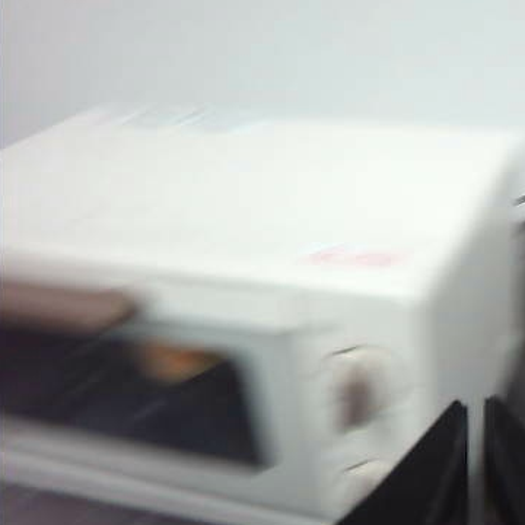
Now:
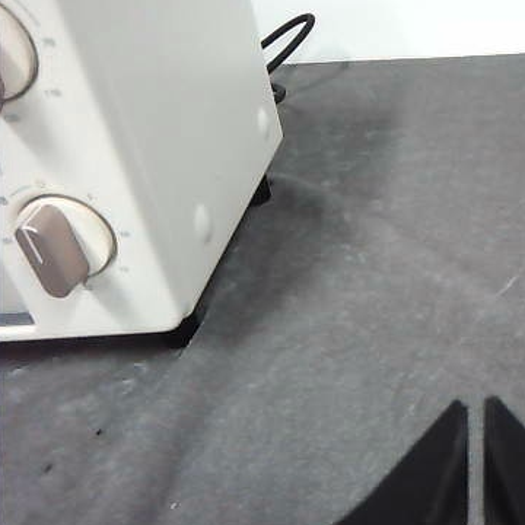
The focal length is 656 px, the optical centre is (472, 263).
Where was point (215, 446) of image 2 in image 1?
out of view
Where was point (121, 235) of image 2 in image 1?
hidden
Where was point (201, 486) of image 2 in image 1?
out of view
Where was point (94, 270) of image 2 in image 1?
hidden
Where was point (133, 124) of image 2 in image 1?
hidden
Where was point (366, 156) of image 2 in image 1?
out of view
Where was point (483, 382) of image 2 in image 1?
out of view
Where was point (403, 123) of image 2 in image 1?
out of view
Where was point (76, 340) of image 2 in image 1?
hidden
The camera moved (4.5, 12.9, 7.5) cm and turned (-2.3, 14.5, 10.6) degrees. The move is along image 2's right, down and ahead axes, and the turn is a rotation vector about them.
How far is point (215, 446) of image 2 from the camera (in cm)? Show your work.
Match in image 1: out of view, so can't triangulate
Depth ≈ 26.8 cm
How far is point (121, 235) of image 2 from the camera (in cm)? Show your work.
Match in image 1: hidden, so can't triangulate
Depth ≈ 26.2 cm
